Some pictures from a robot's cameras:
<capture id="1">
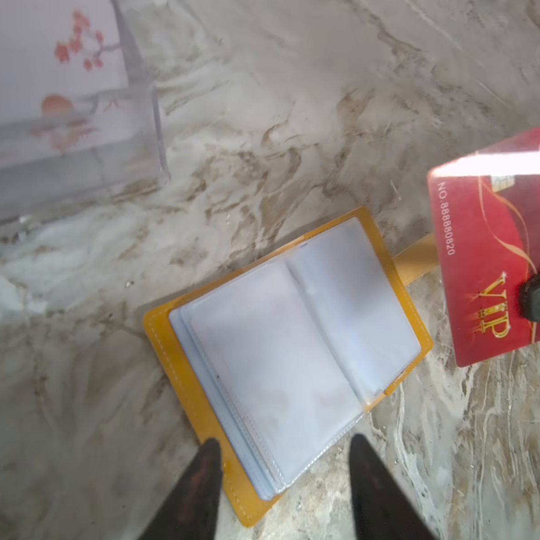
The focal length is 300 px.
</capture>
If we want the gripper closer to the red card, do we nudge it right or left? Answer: right
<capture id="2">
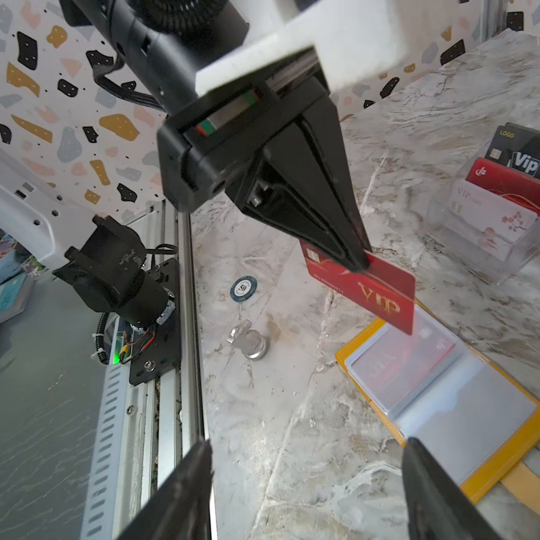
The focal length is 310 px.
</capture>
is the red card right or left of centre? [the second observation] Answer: right
